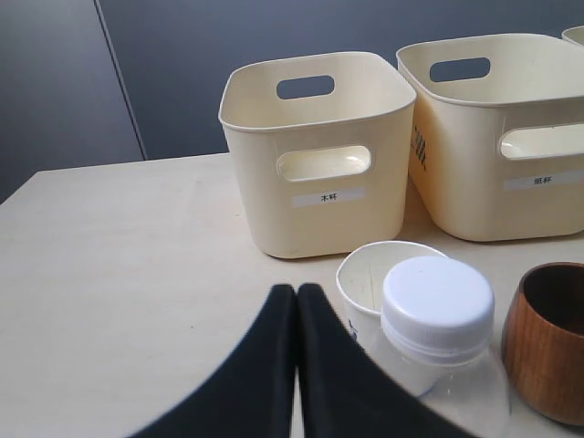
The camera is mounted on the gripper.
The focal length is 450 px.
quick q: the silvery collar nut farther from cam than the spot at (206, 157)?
Not in the image
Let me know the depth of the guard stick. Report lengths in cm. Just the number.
Not in the image
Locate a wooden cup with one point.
(548, 337)
